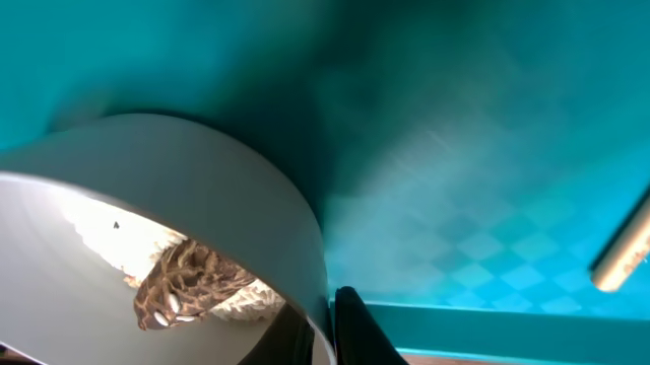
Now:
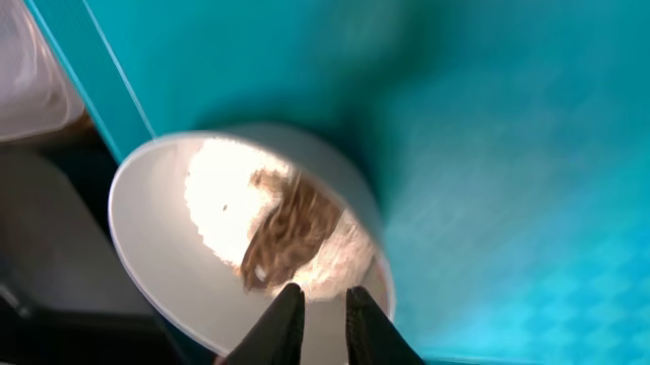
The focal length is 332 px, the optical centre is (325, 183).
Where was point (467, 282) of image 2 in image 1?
[375, 215]
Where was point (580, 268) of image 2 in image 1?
[525, 198]
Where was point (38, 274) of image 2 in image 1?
out of view
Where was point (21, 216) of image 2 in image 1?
out of view
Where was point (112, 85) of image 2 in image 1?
out of view
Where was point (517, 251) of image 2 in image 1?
[447, 172]
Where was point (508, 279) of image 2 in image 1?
[429, 211]
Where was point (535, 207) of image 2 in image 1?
[486, 99]
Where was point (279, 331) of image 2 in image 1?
on the gripper
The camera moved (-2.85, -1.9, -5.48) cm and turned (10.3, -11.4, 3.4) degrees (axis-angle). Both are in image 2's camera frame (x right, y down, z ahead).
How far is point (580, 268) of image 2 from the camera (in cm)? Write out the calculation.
In image 1: (525, 198)
Lens distortion: small
Corrected for the turn = (525, 198) rotated by (-10.3, 11.4, -3.4) degrees = (638, 250)
Parallax in x = 638 - 580 = 58 px
Pixels from centre = 638 - 325 = 313 px
Depth = (focal length × move right - pixels from centre × move ahead) / parallax = (332 × (-2.85) - 313 × (-5.48)) / 58 = (-946.2 - (-1715.24)) / 58 = 769.04 / 58 = 13.3 cm
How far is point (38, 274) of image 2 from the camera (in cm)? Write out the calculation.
In image 1: out of view, so can't triangulate
Estimated depth ≈ 27.8 cm
